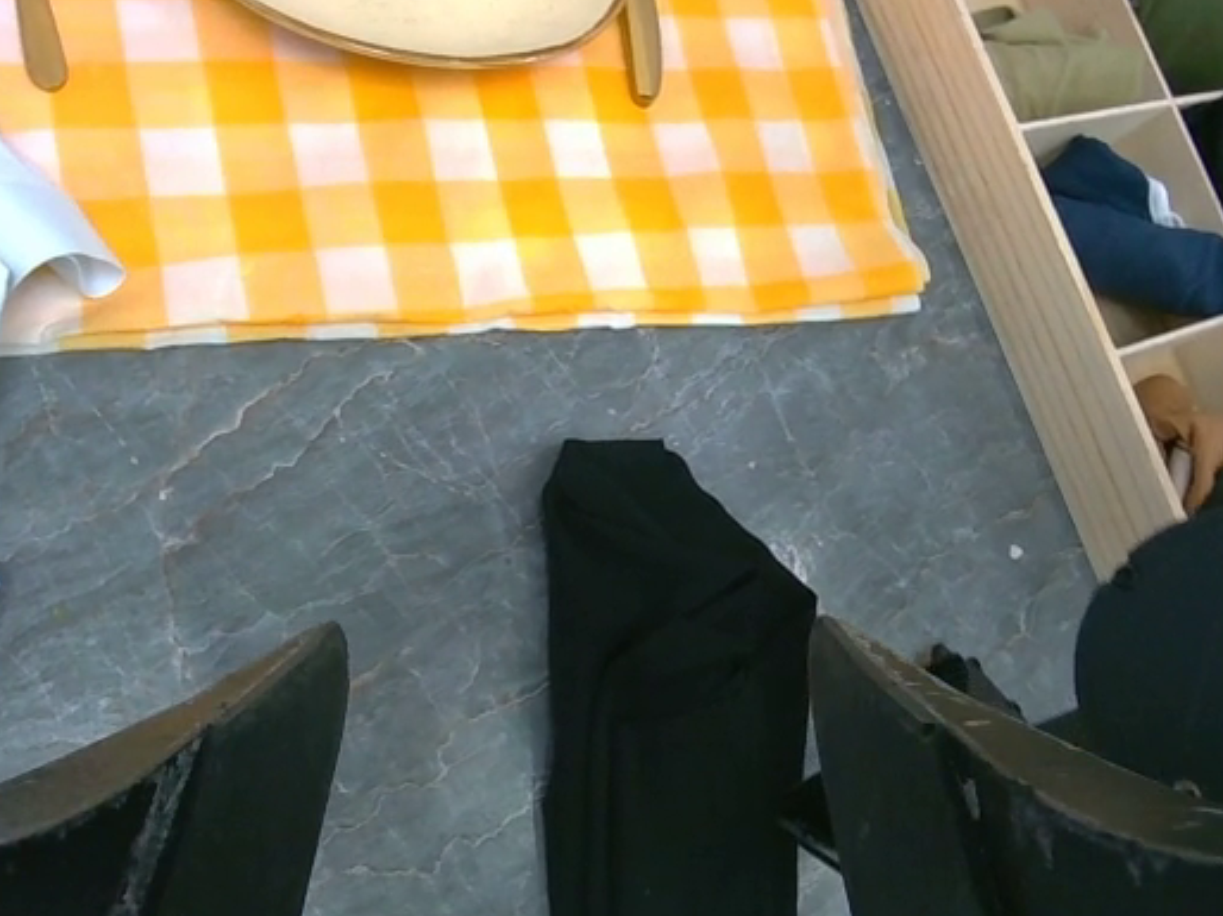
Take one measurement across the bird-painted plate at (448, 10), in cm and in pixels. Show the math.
Real span ~ 13.9 cm
Edge pixels: (255, 9), (617, 9)
Span in the image = 617 - 255 = 362 px
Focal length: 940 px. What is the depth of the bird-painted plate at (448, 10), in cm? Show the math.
Distance from the camera = focal length * real span / span in the image = 940 * 13.9 / 362 = 36.1 cm
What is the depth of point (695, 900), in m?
0.329
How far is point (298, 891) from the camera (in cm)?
12.3
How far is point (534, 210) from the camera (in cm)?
36.1
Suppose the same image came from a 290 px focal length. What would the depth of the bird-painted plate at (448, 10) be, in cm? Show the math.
Distance from the camera = focal length * real span / span in the image = 290 * 13.9 / 362 = 11.1 cm
